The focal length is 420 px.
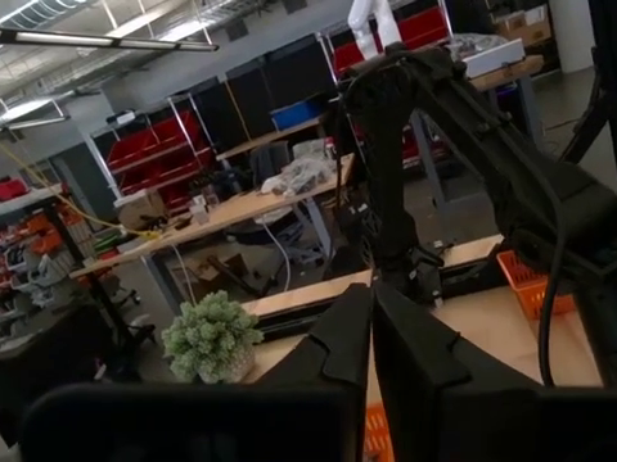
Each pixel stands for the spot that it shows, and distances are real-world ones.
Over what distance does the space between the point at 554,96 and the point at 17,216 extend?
4619 mm

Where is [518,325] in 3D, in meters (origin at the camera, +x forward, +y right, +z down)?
(0.540, 0.285, 0.128)

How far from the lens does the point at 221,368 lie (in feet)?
2.091

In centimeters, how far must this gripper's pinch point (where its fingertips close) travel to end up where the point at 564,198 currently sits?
26.0

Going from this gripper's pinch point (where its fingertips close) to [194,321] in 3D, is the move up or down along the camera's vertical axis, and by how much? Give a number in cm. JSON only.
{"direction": "down", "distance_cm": 11.7}

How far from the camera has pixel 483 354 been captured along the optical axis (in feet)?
0.215

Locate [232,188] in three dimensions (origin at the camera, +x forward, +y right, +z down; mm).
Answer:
(3329, -593, -337)

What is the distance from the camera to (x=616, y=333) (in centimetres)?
25.6

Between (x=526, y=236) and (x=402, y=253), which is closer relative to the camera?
(x=526, y=236)

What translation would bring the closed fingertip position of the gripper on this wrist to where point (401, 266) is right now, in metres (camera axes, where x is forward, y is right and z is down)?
(0.572, 0.137, 0.039)

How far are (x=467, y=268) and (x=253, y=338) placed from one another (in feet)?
1.225

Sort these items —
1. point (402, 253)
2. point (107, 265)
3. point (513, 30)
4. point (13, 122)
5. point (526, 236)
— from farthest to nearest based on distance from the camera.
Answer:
1. point (13, 122)
2. point (513, 30)
3. point (107, 265)
4. point (402, 253)
5. point (526, 236)

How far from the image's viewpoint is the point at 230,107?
475.9 cm

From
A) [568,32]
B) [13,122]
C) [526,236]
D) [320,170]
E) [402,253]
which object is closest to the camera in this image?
[526,236]

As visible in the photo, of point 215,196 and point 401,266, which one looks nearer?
point 401,266

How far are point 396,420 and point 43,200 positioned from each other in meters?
3.094

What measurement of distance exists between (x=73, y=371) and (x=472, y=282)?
2.156 m

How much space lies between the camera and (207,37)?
183.87 inches

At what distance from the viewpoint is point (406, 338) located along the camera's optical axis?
74 mm

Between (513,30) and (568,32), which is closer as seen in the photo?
(513,30)

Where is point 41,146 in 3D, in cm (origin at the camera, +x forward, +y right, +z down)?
(507.0, -310.1, -98.2)

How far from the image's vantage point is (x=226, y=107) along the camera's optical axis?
477.0 centimetres

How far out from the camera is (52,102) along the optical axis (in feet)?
16.042

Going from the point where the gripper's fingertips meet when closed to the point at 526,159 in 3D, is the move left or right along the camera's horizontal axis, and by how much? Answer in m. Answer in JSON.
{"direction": "right", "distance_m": 0.157}

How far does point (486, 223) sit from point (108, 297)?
251.2 cm

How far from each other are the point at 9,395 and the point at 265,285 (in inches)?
65.79

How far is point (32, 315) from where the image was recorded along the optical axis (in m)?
2.688
